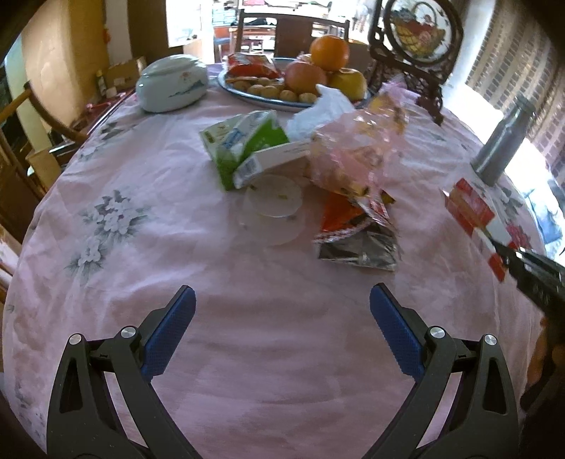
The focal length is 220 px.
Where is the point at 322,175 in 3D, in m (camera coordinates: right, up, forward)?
(0.027, 0.034, 0.142)

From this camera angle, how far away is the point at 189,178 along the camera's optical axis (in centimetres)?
20.6

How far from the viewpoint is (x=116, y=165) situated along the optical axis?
8.31 inches

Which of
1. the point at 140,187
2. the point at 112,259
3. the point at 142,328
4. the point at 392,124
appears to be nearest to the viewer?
the point at 142,328

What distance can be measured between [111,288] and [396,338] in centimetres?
19.8

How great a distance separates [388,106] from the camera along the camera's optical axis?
119 millimetres

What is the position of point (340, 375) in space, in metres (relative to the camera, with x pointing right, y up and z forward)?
(0.040, -0.103, 0.119)

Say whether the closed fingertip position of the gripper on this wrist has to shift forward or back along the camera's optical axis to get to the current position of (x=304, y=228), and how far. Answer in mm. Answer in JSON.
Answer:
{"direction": "forward", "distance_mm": 55}

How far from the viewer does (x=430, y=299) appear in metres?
0.155

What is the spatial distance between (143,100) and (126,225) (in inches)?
9.92

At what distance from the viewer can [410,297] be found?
0.511ft

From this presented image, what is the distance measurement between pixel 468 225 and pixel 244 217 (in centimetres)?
21.5

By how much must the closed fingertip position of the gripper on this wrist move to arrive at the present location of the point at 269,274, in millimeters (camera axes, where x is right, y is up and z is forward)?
(-10, -2, 28)

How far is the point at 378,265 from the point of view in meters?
0.164

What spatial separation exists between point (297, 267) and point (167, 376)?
0.129 m

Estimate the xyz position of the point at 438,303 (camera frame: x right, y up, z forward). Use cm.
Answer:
(14.3, -7.2, 15.3)

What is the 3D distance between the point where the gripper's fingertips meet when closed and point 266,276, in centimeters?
3.0

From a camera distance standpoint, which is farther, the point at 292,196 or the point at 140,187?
the point at 140,187

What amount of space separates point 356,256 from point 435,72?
55.2 cm

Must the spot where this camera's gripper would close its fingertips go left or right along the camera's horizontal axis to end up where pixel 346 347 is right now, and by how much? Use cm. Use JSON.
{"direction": "right", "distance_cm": 4.5}

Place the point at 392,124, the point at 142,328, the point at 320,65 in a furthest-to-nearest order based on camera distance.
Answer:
1. the point at 320,65
2. the point at 392,124
3. the point at 142,328

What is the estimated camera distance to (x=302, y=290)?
0.505ft

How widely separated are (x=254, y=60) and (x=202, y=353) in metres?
0.474

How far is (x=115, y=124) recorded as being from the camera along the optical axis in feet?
0.846

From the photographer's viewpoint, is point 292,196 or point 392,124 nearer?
point 392,124

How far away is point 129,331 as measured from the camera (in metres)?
0.062

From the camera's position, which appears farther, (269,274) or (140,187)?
(140,187)
